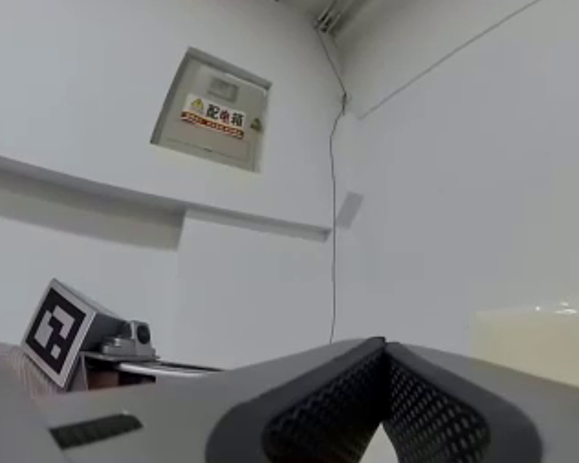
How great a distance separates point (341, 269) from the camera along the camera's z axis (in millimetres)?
1266

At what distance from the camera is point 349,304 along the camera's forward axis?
126.7cm

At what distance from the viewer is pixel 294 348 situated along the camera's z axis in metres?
1.09

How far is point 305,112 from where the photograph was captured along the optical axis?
136.0 cm

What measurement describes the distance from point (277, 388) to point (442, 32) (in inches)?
55.41

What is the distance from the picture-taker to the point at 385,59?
4.016ft

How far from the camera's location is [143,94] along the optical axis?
3.373ft

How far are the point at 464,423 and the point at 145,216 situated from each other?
1.16 metres

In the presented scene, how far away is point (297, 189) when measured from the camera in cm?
123.2

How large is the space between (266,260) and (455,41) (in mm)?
1217

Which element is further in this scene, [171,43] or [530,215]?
[171,43]

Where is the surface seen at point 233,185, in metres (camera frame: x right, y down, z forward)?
(-0.221, -0.174, 1.113)

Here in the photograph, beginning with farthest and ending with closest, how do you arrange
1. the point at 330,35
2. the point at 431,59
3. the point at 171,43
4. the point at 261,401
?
the point at 330,35
the point at 171,43
the point at 431,59
the point at 261,401

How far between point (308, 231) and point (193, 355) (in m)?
0.66

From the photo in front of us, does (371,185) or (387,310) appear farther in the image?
(371,185)

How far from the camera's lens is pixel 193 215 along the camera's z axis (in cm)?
106.0

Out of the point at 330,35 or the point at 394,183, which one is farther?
the point at 330,35

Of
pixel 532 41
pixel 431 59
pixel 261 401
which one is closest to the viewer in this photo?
pixel 261 401

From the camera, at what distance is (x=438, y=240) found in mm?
885

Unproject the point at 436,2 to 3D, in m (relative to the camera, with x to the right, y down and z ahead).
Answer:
(0.634, -1.122, 0.939)

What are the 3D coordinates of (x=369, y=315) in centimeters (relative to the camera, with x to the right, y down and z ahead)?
(32.9, 37.5, 116.4)

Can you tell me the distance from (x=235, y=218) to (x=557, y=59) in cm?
129.6

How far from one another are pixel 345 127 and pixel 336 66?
1.751 ft
